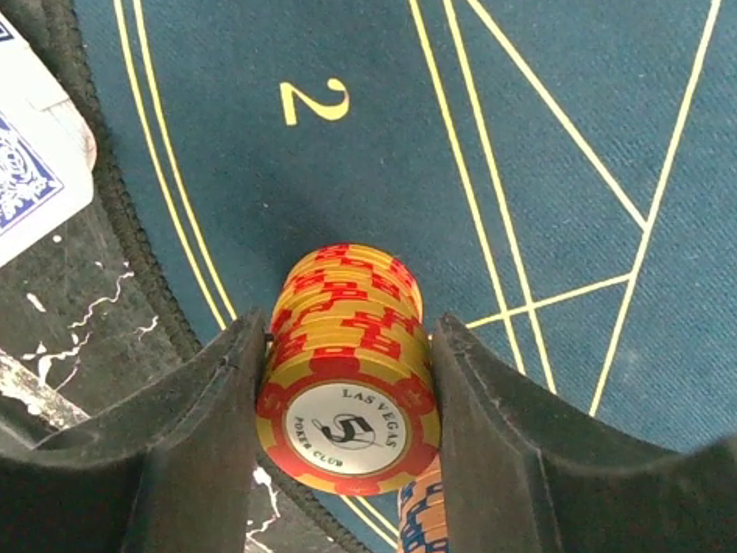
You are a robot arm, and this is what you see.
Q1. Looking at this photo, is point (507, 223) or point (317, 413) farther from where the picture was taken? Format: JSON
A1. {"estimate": "point (507, 223)"}

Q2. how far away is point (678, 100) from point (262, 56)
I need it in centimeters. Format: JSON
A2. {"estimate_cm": 9.7}

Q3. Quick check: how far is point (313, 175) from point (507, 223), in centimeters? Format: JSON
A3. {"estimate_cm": 5.1}

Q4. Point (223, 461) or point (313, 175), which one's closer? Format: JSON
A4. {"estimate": "point (223, 461)"}

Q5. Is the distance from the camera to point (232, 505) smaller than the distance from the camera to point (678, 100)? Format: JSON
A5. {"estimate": true}

